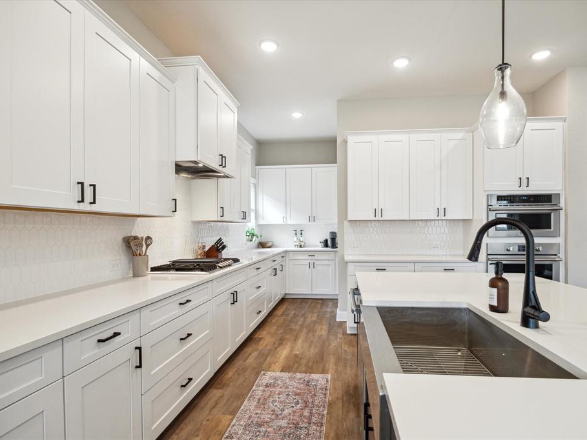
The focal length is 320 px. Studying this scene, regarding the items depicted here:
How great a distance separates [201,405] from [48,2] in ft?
8.22

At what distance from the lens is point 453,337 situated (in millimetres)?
1444

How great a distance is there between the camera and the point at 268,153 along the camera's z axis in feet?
21.4

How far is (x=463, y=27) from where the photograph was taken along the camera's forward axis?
8.84 ft

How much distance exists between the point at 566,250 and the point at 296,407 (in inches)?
131

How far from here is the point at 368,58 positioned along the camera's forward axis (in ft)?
10.5

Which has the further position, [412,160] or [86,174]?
[412,160]

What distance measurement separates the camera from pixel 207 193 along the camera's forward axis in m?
3.52

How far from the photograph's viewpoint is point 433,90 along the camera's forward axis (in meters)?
3.96

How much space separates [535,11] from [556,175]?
5.89ft

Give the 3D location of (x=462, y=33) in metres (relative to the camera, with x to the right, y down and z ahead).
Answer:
(1.50, -1.64, 2.79)

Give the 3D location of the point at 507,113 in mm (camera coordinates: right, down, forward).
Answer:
(1073, -536, 1575)

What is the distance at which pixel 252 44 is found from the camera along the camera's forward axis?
9.86ft

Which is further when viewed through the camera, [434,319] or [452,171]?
[452,171]

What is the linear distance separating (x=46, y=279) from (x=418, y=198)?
11.9 feet

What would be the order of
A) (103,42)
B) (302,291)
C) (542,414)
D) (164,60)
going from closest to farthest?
(542,414) → (103,42) → (164,60) → (302,291)

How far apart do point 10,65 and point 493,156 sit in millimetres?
3970

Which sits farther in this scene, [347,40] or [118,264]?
[347,40]

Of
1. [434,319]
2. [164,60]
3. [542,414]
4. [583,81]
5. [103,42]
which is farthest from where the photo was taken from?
[583,81]

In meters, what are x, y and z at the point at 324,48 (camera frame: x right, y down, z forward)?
(0.30, -1.62, 3.05)

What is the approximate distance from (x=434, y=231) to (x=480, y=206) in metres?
0.72

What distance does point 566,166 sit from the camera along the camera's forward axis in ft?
11.2

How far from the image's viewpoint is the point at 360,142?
4005mm
